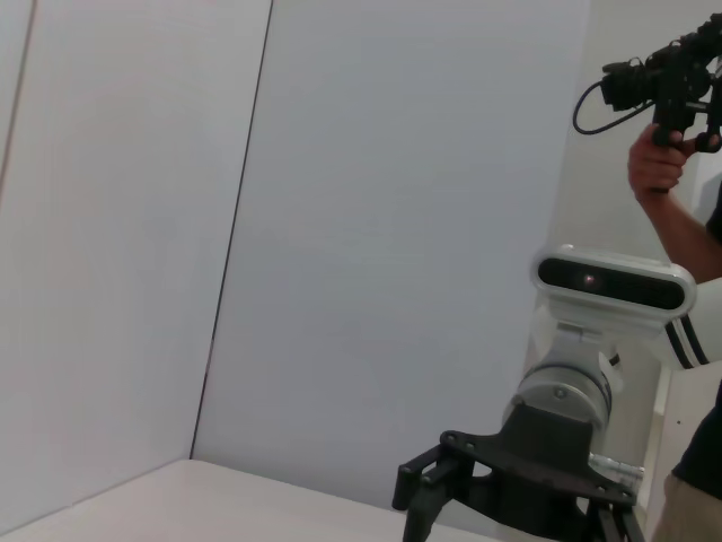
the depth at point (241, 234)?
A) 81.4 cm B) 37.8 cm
A
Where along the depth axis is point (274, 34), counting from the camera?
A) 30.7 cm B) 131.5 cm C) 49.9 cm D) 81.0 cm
D
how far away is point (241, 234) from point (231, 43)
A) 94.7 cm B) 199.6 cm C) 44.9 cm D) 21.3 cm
D
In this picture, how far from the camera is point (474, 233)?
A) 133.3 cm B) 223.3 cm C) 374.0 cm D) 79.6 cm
D
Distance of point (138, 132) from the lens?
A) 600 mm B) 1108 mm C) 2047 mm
A
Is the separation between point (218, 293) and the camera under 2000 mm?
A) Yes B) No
A
